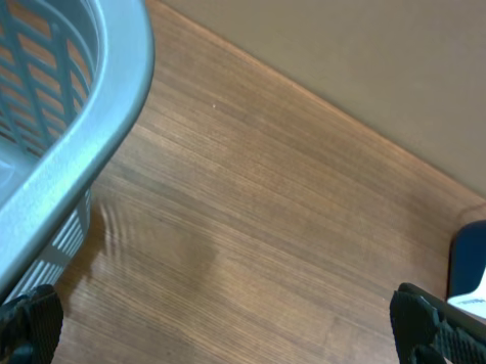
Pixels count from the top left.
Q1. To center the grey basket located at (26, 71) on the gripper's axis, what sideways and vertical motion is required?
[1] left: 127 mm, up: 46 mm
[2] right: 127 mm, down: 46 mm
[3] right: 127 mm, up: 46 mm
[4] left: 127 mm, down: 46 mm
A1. 1

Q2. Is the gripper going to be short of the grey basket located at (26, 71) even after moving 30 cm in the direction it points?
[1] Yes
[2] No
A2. 2

